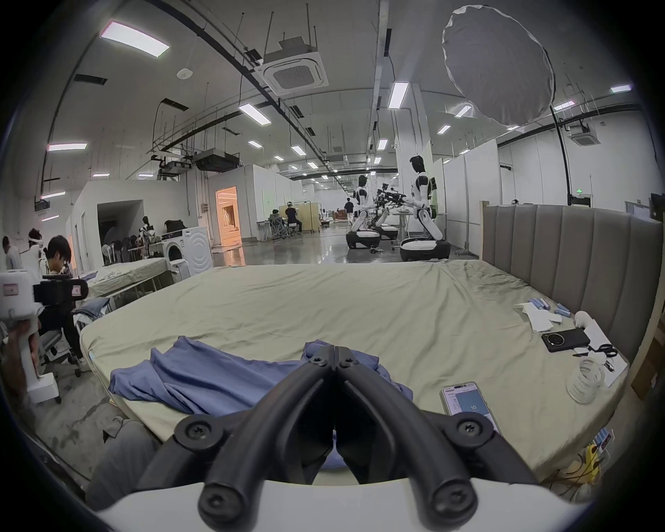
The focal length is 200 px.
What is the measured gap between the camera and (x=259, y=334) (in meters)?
0.492

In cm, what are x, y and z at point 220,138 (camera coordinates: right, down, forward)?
(-486.9, -552.7, 646.9)

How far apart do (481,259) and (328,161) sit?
28.467 ft

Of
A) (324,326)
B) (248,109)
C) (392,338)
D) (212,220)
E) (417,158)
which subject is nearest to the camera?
(392,338)

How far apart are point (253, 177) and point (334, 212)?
3692mm

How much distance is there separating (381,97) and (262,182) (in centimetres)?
566.3

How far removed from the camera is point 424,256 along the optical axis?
96.62 inches

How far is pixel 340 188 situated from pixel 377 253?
538.8 centimetres

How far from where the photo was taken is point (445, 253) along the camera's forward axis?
7.903 feet

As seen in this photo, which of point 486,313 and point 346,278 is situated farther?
point 346,278

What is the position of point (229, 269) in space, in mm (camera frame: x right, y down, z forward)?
(-717, 26, 1260)

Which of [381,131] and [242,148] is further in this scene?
[242,148]

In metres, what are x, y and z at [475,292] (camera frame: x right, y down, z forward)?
(0.542, 0.099, 0.618)

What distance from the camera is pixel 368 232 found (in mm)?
4103

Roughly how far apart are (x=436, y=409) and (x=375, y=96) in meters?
6.578

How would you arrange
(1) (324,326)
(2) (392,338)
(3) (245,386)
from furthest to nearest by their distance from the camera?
1. (1) (324,326)
2. (2) (392,338)
3. (3) (245,386)

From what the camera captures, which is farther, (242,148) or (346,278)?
(242,148)

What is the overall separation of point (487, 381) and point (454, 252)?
3593mm

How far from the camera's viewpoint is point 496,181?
186.0 cm

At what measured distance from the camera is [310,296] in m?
0.740

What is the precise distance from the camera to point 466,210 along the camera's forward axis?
292.3 cm

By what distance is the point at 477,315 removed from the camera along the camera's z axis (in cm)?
47.2

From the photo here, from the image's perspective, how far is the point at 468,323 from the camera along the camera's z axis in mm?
443
